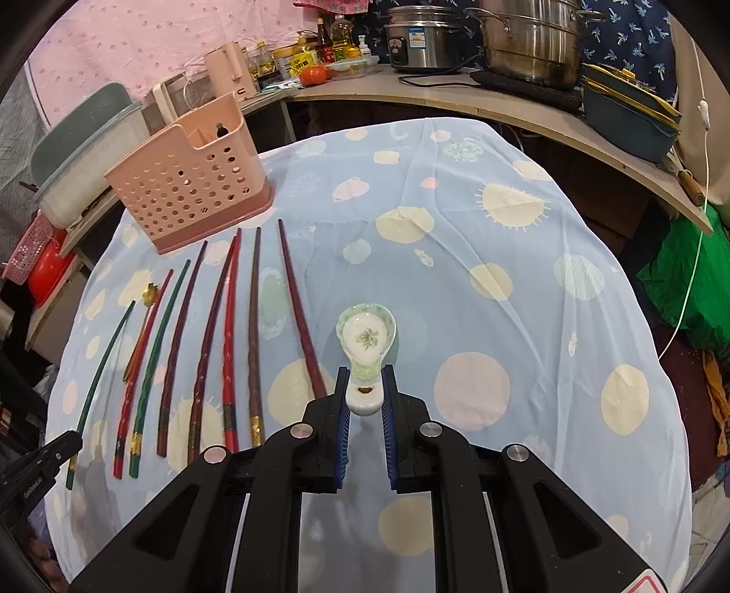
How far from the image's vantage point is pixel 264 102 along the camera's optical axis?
60.4 centimetres

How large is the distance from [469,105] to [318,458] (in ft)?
1.88

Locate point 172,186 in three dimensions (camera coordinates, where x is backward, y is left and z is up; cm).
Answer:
(-24.0, 21.8, 13.5)

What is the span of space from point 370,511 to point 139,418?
0.653 feet

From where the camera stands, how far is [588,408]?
12.4 centimetres

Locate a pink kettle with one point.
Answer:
[227, 68]

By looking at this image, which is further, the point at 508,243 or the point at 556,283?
the point at 508,243

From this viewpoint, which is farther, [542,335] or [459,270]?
[459,270]

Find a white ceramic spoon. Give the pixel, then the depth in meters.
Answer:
[366,340], 0.135 meters

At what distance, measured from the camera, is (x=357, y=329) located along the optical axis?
0.465 feet

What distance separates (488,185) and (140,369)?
15.36 inches

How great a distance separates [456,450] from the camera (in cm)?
6.5

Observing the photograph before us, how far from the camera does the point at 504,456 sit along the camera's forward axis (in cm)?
6.1

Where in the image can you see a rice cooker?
(420,41)

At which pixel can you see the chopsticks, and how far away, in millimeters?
[227, 332], 204 millimeters

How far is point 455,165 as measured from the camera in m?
0.28

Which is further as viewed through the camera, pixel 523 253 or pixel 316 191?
pixel 316 191

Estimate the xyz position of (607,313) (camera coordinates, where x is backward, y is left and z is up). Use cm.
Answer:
(-15.4, -17.8, -0.5)

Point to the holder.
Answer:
(191,192)

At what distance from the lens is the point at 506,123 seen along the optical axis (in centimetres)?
38.1

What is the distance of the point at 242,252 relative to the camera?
0.865 feet

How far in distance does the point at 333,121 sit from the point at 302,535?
101.3cm
